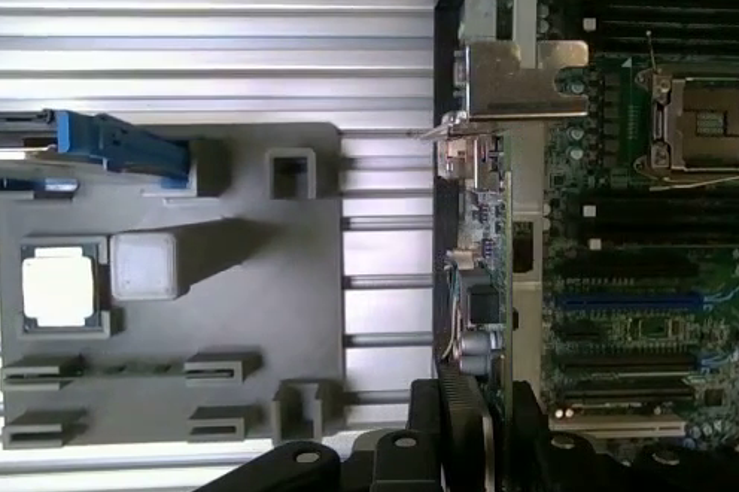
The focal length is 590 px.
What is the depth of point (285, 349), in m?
0.39
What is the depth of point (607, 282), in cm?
38.0
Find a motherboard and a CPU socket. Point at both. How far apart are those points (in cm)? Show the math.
Motherboard: at (724, 240), depth ~ 38.2 cm
CPU socket: at (712, 114), depth ~ 37.9 cm
Gap across the image ~ 8.3 cm
Depth gap = 38.2 - 37.9 = 0.3 cm
Total distance = sqrt(gap across the image**2 + depth gap**2) = sqrt(8.3**2 + 0.3**2) = 8.3 cm
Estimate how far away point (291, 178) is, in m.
0.36
